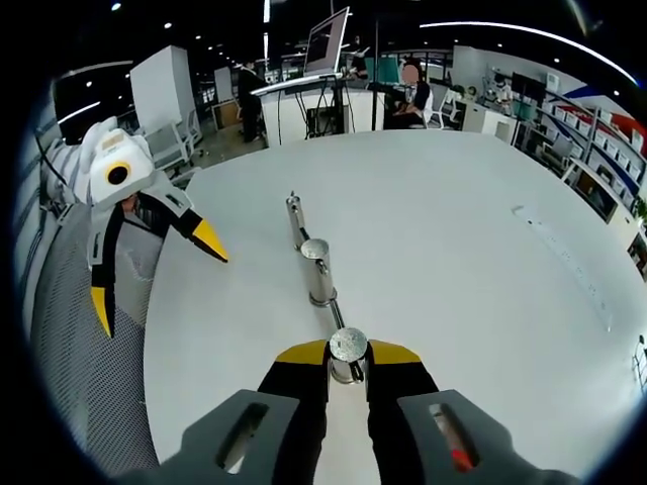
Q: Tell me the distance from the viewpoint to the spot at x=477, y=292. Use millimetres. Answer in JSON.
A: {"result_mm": 186}
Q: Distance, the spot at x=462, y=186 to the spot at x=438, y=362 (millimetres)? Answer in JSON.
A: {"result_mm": 321}
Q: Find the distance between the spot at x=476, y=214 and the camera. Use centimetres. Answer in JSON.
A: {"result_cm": 27.7}
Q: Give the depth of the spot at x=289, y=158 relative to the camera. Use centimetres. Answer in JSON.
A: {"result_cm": 43.6}
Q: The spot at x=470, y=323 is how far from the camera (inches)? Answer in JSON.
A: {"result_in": 6.4}
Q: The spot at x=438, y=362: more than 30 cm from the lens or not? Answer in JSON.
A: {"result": false}
